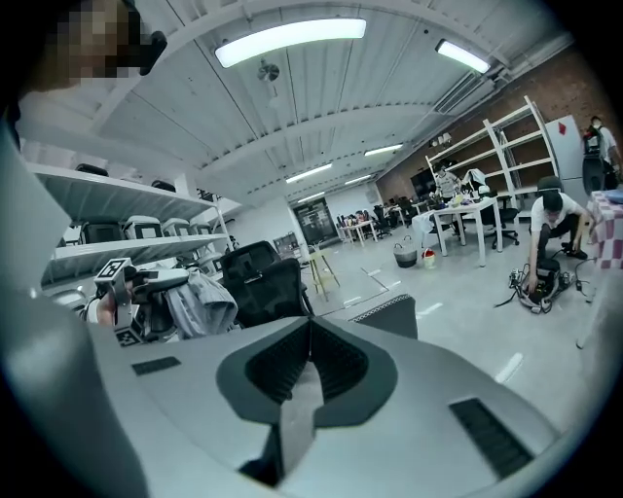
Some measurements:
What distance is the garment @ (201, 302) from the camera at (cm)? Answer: Maybe 22.2 centimetres.
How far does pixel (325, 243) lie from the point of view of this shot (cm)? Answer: The camera is 523.7 centimetres from pixel (325, 243).
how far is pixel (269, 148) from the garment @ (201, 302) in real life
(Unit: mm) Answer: The distance is about 3235 millimetres.
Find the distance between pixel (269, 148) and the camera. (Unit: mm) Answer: I'd say 2610 millimetres.
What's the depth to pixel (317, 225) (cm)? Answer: Roughly 523.1 centimetres.
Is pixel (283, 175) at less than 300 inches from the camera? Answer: yes
